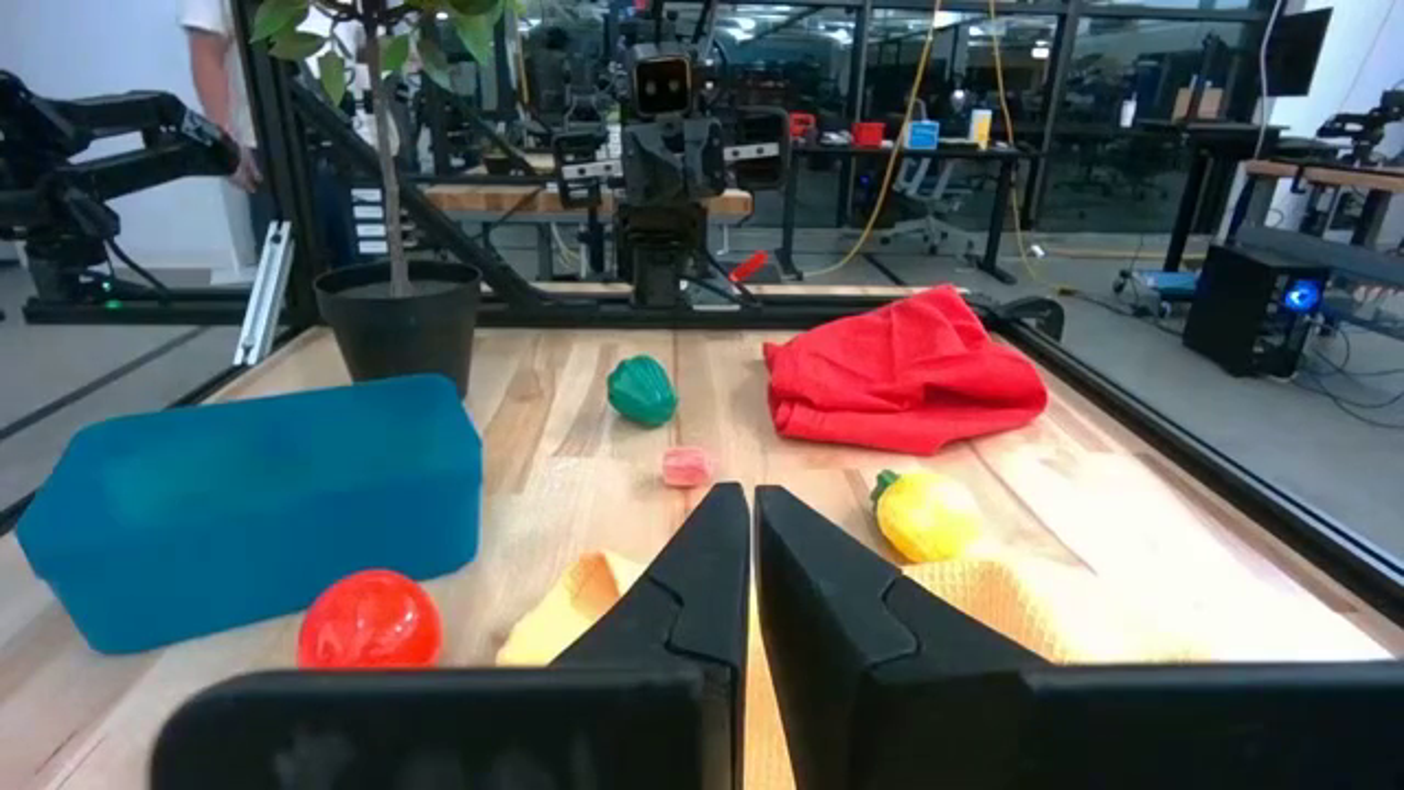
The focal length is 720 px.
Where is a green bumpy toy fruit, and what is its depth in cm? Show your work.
Location: (641, 387)
Edge pixels: (625, 363), (657, 426)
Span in pixels = √((657 - 625)² + (426 - 363)²) = 71 px
Actual span ≈ 5.1 cm
Distance = focal length × actual span / span in pixels = 720 × 5.1 / 71 = 51.7 cm
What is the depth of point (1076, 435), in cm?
53.5
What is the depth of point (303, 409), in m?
0.414
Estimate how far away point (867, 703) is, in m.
0.061
